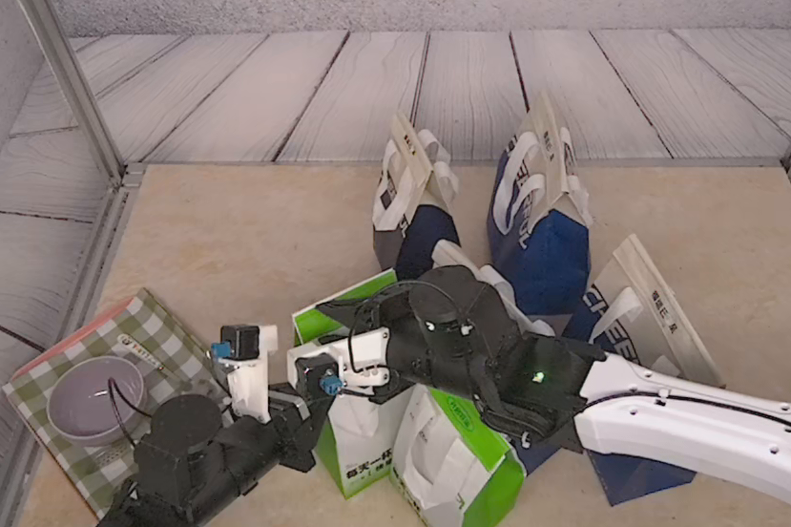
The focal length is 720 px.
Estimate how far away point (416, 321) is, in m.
0.57
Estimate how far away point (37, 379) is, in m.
0.96
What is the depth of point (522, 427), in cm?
55.6
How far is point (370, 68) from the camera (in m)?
1.13
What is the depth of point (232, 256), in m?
1.12
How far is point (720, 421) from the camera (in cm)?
49.2
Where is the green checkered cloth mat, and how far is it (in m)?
(135, 330), 1.023 m
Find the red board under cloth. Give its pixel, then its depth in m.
(136, 296), 1.053 m
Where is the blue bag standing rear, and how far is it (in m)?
(542, 218), 0.938 m
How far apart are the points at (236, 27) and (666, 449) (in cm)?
84.8
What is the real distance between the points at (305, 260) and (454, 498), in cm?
51.1
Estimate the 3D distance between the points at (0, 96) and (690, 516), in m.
1.02
